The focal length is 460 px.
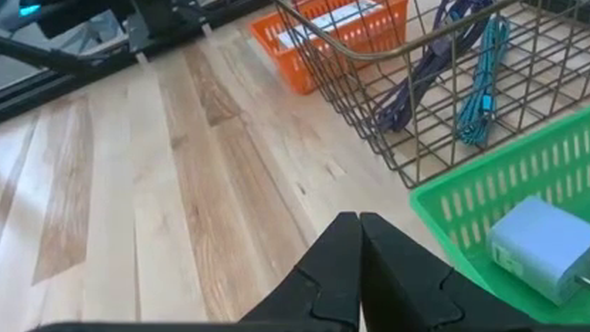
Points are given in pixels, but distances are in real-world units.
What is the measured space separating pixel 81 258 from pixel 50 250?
0.141ft

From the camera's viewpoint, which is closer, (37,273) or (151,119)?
(37,273)

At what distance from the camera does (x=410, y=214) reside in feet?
0.995

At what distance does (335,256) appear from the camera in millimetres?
81

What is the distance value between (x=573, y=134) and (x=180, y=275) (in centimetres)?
26.6

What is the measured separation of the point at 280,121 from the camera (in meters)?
0.446

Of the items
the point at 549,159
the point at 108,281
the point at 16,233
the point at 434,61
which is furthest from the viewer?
the point at 16,233

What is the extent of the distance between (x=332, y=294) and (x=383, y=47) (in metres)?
0.428

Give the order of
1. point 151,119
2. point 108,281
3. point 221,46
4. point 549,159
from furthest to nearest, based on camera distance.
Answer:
point 221,46 → point 151,119 → point 108,281 → point 549,159

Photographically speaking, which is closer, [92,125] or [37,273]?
[37,273]

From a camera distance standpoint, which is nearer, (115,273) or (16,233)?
(115,273)

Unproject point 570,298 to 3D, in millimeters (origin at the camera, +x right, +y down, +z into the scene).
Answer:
(138, 66, 225)

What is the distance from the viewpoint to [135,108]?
576mm

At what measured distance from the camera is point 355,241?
0.087 meters

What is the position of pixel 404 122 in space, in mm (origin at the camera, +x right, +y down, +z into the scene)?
(88, -35, 365)

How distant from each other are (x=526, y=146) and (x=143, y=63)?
0.579 metres

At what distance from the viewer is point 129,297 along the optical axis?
1.080 feet

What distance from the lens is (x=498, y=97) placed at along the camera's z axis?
1.210 feet

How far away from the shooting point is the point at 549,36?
0.409 meters

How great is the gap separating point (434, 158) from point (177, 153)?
0.250 meters

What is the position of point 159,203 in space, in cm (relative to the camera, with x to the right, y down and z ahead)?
(-11.7, 3.2, 40.6)

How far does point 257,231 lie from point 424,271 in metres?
0.270

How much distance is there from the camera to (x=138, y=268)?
0.350 meters
